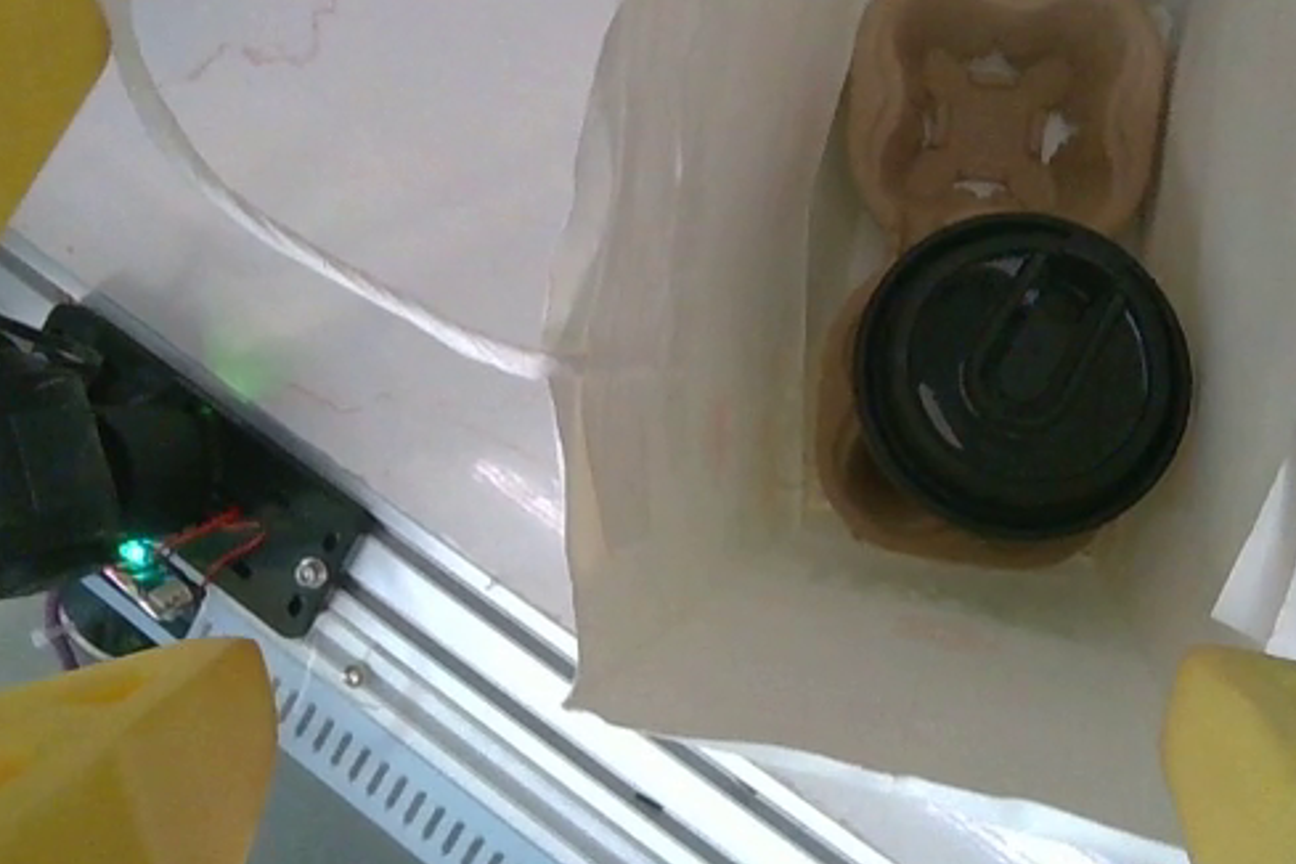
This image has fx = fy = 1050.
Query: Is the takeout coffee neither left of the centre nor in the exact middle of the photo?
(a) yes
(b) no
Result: (a)
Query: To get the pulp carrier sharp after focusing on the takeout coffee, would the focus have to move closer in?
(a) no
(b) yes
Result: (a)
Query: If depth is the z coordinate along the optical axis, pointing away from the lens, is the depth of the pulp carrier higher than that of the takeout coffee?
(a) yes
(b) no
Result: (a)
